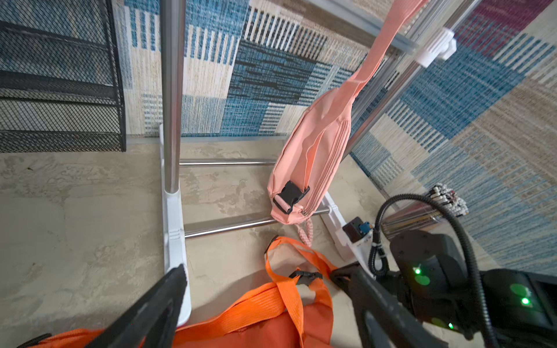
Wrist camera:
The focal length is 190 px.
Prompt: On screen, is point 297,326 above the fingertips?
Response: No.

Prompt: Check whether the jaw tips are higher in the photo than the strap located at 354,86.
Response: No.

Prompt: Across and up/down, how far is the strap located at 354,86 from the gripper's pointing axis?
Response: It's 13.3 cm right and 6.0 cm up.

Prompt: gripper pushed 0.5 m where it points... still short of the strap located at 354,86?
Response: no

